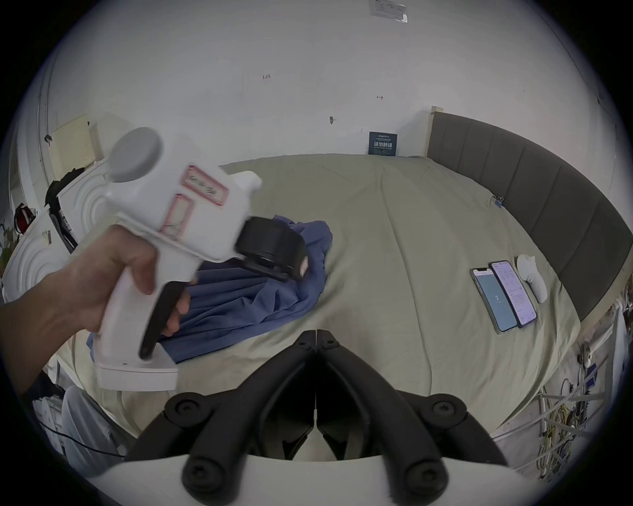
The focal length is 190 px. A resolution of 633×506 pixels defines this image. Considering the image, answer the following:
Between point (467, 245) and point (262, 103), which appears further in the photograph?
point (262, 103)

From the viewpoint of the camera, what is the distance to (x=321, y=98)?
0.775 metres

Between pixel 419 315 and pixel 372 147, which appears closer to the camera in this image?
pixel 419 315

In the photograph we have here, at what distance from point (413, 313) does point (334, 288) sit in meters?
0.129

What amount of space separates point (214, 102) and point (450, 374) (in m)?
1.368

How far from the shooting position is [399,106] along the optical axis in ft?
2.572

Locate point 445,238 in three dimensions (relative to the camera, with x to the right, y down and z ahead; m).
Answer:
(0.291, -0.034, 0.359)

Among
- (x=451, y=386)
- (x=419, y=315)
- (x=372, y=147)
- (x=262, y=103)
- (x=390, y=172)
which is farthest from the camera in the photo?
(x=372, y=147)

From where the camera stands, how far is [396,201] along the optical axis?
0.469 metres

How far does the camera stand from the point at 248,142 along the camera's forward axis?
0.910m

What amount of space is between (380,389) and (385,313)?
21.4 cm

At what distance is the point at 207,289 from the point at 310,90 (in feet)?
3.423

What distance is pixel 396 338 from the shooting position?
0.222m

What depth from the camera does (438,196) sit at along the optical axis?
494 millimetres

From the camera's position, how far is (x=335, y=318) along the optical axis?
0.819ft

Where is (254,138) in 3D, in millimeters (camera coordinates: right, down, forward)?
(-356, -654, 901)

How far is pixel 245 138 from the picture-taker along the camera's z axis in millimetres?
895

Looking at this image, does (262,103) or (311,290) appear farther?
(262,103)

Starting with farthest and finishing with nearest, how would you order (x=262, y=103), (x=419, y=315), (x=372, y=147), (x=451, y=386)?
(x=372, y=147) → (x=262, y=103) → (x=419, y=315) → (x=451, y=386)

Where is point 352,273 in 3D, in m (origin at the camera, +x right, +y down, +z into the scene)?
(0.059, 0.034, 0.305)

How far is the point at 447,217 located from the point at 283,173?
1.856 ft

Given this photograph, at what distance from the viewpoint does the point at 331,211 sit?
436mm

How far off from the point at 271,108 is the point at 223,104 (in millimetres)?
286
